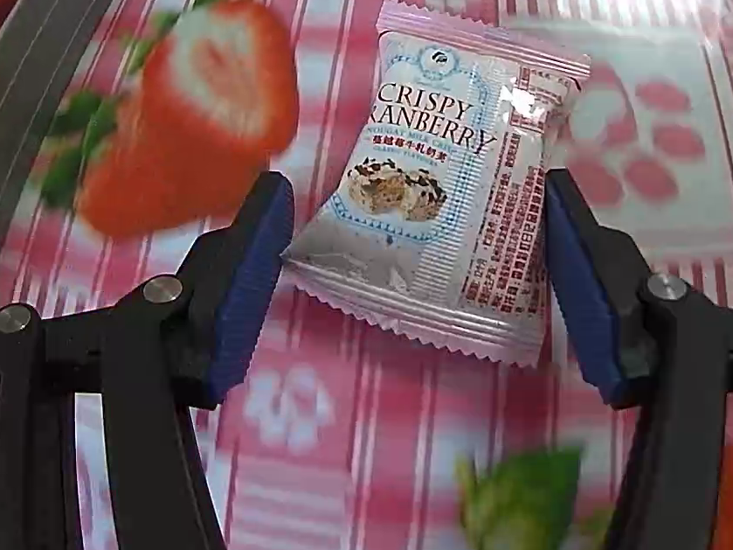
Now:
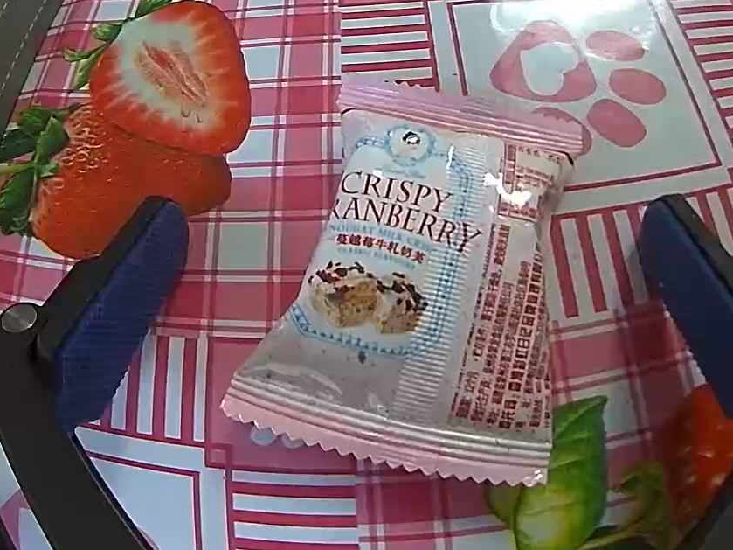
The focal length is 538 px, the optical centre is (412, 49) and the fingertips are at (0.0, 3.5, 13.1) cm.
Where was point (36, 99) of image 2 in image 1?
[88, 82]
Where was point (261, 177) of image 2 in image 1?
[304, 173]
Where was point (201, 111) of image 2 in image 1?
[250, 114]
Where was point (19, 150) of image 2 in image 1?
[68, 131]
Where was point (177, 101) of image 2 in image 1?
[228, 102]
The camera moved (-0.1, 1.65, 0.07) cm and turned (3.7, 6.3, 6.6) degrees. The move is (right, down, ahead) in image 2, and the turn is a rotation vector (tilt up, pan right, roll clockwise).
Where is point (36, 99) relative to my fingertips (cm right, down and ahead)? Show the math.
In image 1: (88, 82)
Lens distortion: large, but it mostly cancels out here
Corrected for the turn = (88, 82) rotated by (-3.7, -6.3, -6.6) degrees = (7, 165)
Parallax in y = 165 − 99 = 66 px
Pixels from centre = 165 − 49 = 116 px
Depth = (focal length × move down − pixels from centre × move ahead) / parallax = (538 × 1.65 − 116 × 0.07) / 66 = (887.7 − 8.12) / 66 = 879.58 / 66 = 13.3 cm
Right of the camera ≈ -11.4 cm
Down from the camera ≈ 1.5 cm
From the fingertips = (right, down, depth) − fingertips = (-11.4, 1.5, 13.3) − (0.0, 3.5, 13.1) = (-11.4, -2.0, 0.2) cm
Between the fingers? no
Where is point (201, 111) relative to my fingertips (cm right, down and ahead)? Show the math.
In image 1: (250, 114)
Lens distortion: small
Corrected for the turn = (250, 114) rotated by (-3.7, -6.3, -6.6) degrees = (192, 176)
Parallax in y = 176 − 111 = 65 px
Pixels from centre = 176 − 49 = 127 px
Depth = (focal length × move down − pixels from centre × move ahead) / parallax = (538 × 1.65 − 127 × 0.07) / 65 = (887.7 − 8.89) / 65 = 878.81 / 65 = 13.5 cm
Right of the camera ≈ -5.6 cm
Down from the camera ≈ 1.6 cm
From the fingertips = (right, down, depth) − fingertips = (-5.6, 1.6, 13.5) − (0.0, 3.5, 13.1) = (-5.6, -1.9, 0.4) cm
Between the fingers? no
